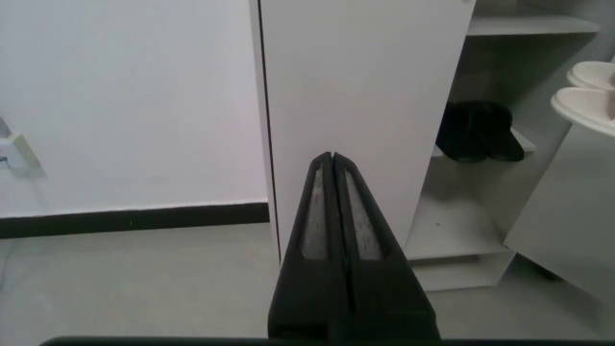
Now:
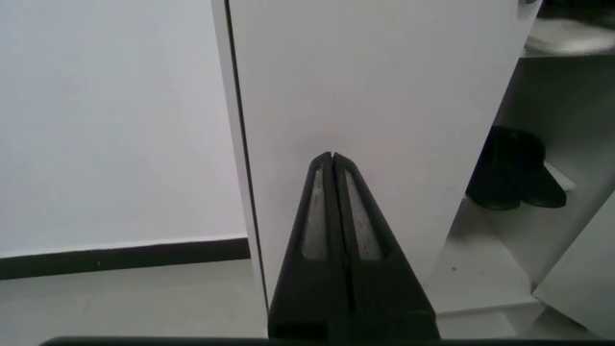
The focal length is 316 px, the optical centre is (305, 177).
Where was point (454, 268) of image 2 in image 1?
[438, 224]
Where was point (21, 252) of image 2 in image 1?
[66, 211]
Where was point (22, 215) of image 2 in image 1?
[70, 177]
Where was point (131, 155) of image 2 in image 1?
[164, 124]
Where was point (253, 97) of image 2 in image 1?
[278, 58]
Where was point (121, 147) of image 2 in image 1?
[157, 117]
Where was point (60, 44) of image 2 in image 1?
[114, 28]
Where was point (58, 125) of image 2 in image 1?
[106, 97]
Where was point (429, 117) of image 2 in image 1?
[405, 77]
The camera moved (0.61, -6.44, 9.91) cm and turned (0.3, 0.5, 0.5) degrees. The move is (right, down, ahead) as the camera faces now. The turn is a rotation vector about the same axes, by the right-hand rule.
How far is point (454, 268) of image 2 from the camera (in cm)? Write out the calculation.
Match in image 1: (438, 224)
Lens distortion: small
With the camera's turn undone = (438, 224) rotated by (-0.3, -0.5, -0.5) degrees = (435, 224)
Shift in y = 224 − 268 = -44 px
Pixels from centre = 224 − 177 = 47 px
Depth = (focal length × move down − pixels from centre × move ahead) / shift = (316 × (-6.44) − 47 × 9.91) / (-44) = (-2035.04 − 465.77) / (-44) = -2500.81 / (-44) = 56.8 cm
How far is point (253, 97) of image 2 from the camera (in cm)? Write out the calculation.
Match in image 1: (278, 58)
Lens distortion: small
With the camera's turn undone = (278, 58) rotated by (-0.3, -0.5, -0.5) degrees = (274, 60)
Shift in y = 60 − 97 = -37 px
Pixels from centre = 60 − 177 = -117 px
Depth = (focal length × move down − pixels from centre × move ahead) / shift = (316 × (-6.44) − (-117) × 9.91) / (-37) = (-2035.04 − (-1159.47)) / (-37) = -875.57 / (-37) = 23.7 cm
